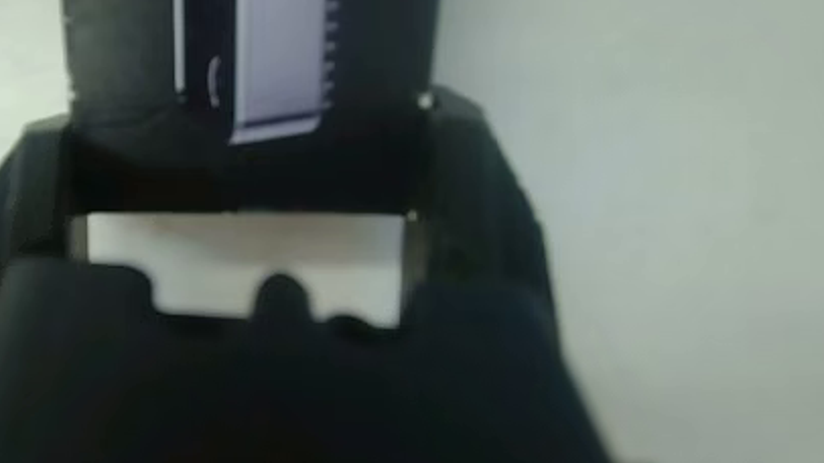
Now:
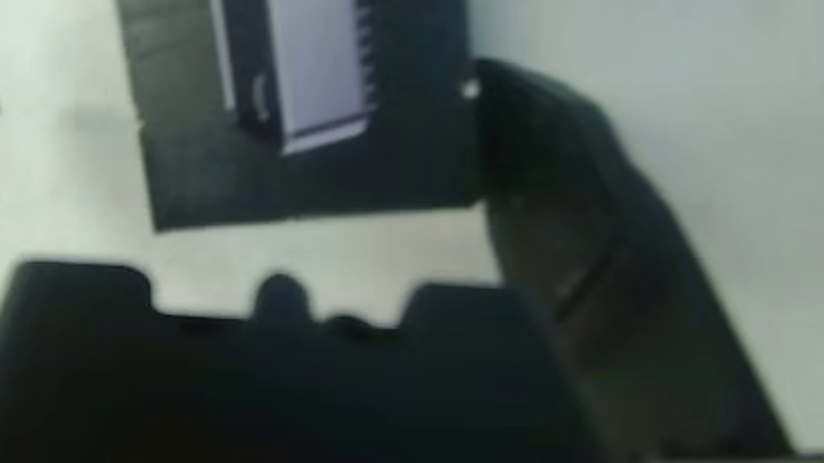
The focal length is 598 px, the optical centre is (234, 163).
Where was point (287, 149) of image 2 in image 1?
moved
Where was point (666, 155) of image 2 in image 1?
[512, 82]
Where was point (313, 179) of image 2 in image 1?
moved
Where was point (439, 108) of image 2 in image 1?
moved
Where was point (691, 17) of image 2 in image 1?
out of view
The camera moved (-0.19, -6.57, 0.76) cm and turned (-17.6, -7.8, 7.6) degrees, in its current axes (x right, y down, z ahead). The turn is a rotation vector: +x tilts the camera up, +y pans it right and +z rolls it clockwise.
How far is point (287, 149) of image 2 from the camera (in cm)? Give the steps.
Match in image 1: it moved, so can't triangulate
Depth ≈ 9.3 cm
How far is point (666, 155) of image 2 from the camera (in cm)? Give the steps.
Match in image 1: (512, 82)
Lens distortion: small
Without the rotation = (512, 82) rotated by (17.6, 7.8, -7.6) degrees = (628, -187)
Disparity in y = -187 - 155 = -342 px
Pixels from centre = -187 - 163 = -350 px
Depth = (focal length * move down - pixels from centre * move ahead) / disparity = (598 * (-6.57) - (-350) * 0.76) / (-342) = (-3928.86 - (-266)) / (-342) = -3662.86 / (-342) = 10.7 cm
